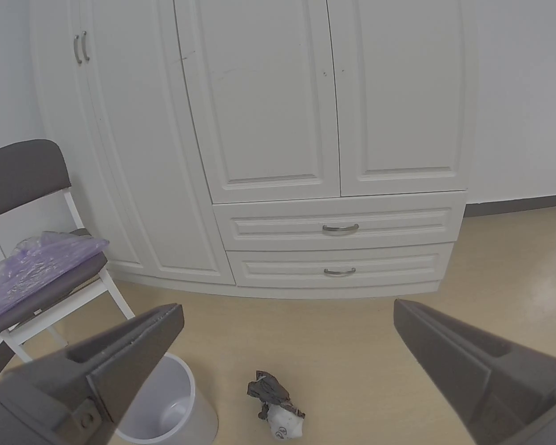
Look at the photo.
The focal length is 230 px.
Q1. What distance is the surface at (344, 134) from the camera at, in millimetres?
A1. about 550 mm

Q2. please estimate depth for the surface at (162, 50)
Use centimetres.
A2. about 49.1 cm

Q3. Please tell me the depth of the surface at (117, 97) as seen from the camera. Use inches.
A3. about 22.8 in

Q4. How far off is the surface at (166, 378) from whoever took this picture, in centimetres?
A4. about 53.0 cm

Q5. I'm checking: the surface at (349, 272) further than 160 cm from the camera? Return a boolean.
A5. false

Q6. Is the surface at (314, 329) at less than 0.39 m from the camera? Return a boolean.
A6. false

